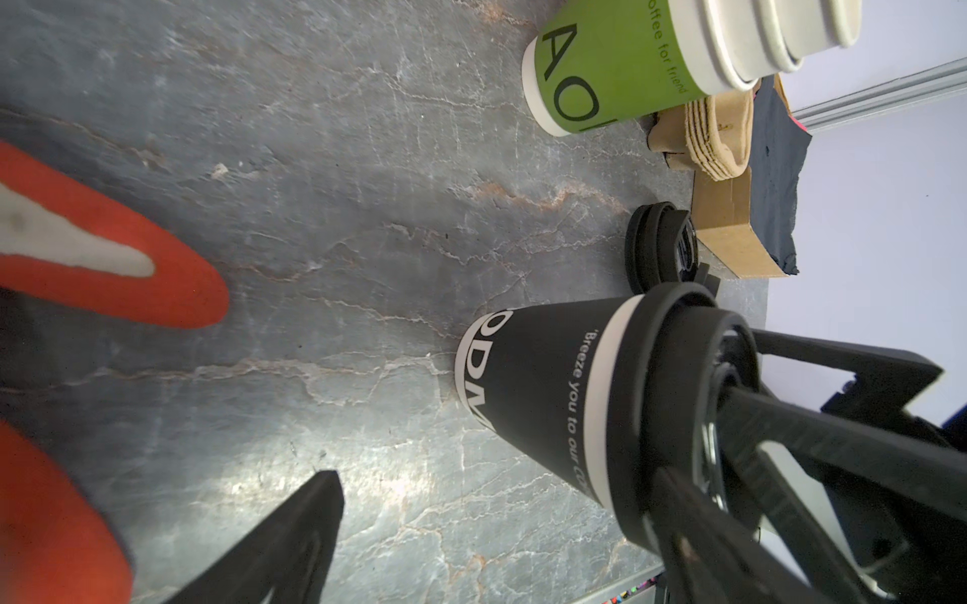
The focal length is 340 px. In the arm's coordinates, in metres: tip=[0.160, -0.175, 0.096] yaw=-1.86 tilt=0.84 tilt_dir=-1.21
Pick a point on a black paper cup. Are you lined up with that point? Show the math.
Black paper cup: at (552, 366)
Spot straight below the gripper: (367, 412)
Error right in the picture ≈ 0.033 m
Error up in the picture ≈ 0.028 m
Picture right, in the arm's axes = (cos(yaw), sin(yaw)) = (cos(-1.86), sin(-1.86)) = (-0.285, -0.958)
Picture up, in the arm's axes = (-sin(yaw), cos(yaw)) = (0.958, -0.285)
Move = error right × picture right + error up × picture up = 0.033 × (-0.285, -0.958) + 0.028 × (0.958, -0.285) = (0.017, -0.040) m
Target = tip + move = (0.160, -0.175) + (0.017, -0.040) = (0.177, -0.215) m
Length of the move = √(0.017² + (-0.040)²) = 0.043 m
Lined up (within 0.02 m)? 0.043 ≥ 0.02, so no
